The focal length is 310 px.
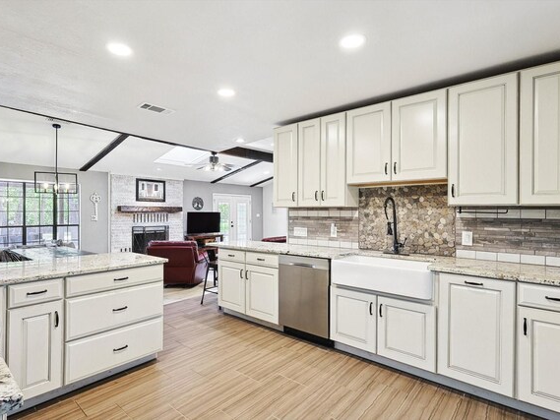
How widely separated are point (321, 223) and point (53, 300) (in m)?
2.68

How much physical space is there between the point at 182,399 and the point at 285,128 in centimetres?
286

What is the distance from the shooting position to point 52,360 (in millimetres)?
2063

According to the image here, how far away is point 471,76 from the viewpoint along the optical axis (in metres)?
2.56

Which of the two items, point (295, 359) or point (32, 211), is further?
point (32, 211)

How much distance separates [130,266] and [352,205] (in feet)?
7.26

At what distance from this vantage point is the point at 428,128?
8.82 ft

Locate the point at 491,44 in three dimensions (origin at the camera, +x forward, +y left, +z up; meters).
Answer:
(2.10, -1.39, 1.09)

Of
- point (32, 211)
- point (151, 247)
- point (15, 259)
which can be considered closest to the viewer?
point (15, 259)

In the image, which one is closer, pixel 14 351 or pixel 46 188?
pixel 14 351

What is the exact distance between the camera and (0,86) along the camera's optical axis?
8.42 feet

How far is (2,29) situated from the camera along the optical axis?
1806 millimetres

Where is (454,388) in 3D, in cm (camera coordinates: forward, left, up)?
(234, -128, -131)

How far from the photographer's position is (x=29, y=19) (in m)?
1.72

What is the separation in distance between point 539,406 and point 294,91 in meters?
2.85

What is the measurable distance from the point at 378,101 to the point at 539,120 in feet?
4.26

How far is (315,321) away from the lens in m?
3.02

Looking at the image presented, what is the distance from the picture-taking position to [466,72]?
8.18 ft

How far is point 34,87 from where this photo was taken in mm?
2604

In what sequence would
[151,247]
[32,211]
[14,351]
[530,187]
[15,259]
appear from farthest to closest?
[32,211]
[151,247]
[15,259]
[530,187]
[14,351]

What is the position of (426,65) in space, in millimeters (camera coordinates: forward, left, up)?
(2379, -1100, 1089)

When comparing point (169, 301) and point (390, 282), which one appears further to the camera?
point (169, 301)

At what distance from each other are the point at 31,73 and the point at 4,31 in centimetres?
60
